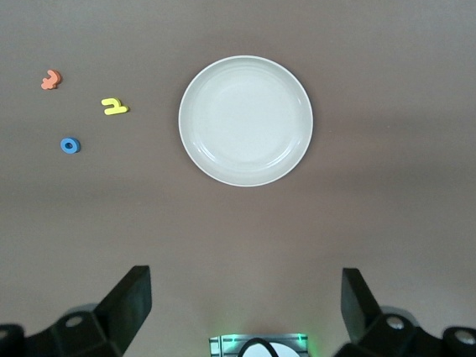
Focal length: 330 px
In the approach direction, what's the distance between the fingertips and the plate near (247, 118)? [m] Return JSON.
=> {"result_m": 0.346}
how far should the hand go to the side and up or down to be in front of the plate near (247, 118)
[m] Return JSON. Positive means right and up.
=> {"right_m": -0.022, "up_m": 0.079}
